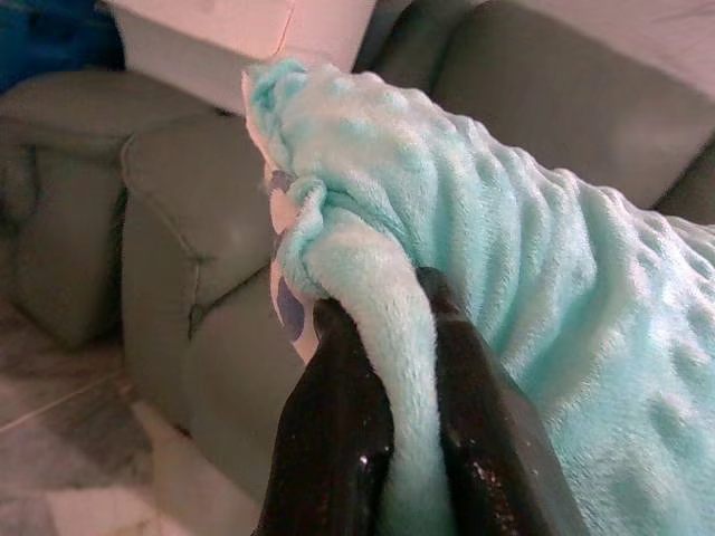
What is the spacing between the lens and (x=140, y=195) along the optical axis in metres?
0.593

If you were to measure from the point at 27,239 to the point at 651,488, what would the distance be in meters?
0.969

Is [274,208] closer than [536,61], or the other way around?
[274,208]

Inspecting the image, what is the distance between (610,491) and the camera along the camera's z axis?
0.264ft

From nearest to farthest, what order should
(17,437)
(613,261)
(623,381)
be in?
1. (623,381)
2. (613,261)
3. (17,437)

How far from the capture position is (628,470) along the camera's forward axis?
0.270ft

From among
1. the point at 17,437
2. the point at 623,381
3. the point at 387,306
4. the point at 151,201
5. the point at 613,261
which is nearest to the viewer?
the point at 387,306

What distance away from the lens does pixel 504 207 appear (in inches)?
4.38

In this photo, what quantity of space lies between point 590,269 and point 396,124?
0.060 meters

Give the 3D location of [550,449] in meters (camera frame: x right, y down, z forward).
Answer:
(0.025, 0.024, 0.060)

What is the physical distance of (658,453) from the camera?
0.278 feet

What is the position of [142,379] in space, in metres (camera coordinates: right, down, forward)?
(-0.396, 0.204, 0.822)

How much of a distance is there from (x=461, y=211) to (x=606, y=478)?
0.196 feet

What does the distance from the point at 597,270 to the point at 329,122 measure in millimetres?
79

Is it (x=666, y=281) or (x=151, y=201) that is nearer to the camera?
(x=666, y=281)

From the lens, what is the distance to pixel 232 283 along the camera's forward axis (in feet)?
1.963

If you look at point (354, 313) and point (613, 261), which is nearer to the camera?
point (354, 313)

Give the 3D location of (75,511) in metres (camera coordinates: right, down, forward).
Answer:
(-0.465, 0.399, 0.737)

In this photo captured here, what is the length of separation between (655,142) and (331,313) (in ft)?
3.297

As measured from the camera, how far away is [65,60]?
0.792 meters

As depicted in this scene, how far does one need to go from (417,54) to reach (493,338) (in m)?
1.025

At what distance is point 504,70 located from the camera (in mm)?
886

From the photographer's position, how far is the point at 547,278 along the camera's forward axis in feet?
0.346
